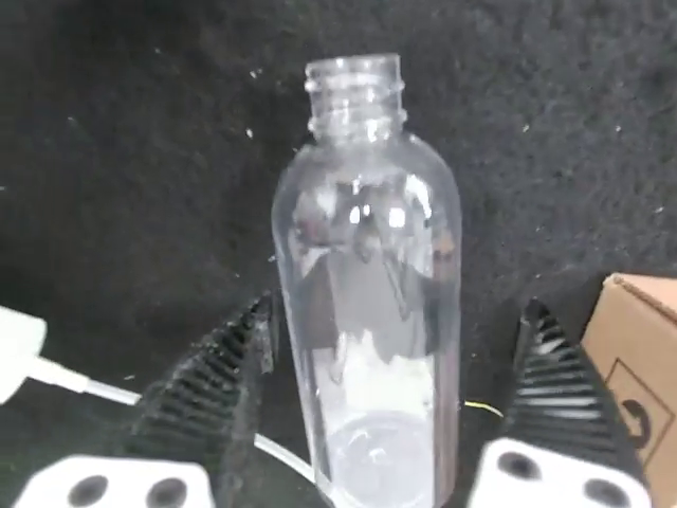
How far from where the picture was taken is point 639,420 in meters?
0.125

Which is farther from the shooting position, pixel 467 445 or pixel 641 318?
pixel 467 445

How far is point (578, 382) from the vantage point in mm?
119

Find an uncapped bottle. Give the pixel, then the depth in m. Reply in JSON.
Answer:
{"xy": [365, 287], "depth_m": 0.125}

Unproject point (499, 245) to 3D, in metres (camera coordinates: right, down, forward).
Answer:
(0.048, -0.001, 0.140)

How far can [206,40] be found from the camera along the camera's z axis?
113 millimetres

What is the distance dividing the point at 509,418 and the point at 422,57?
88 millimetres

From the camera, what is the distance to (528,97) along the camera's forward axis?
0.407ft

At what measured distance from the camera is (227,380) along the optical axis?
0.419 ft

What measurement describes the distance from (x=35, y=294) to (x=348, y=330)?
87 millimetres

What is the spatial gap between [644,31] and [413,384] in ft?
0.359

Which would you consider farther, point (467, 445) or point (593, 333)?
point (467, 445)

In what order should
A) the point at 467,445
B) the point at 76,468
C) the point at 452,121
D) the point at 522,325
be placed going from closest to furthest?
the point at 76,468
the point at 452,121
the point at 522,325
the point at 467,445

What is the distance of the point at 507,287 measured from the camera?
14.5 centimetres

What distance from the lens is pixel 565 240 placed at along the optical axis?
14.1 centimetres

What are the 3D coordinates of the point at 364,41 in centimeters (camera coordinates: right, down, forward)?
(0.8, -4.9, 11.6)

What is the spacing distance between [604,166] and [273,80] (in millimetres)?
92

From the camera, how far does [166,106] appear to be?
0.118 meters
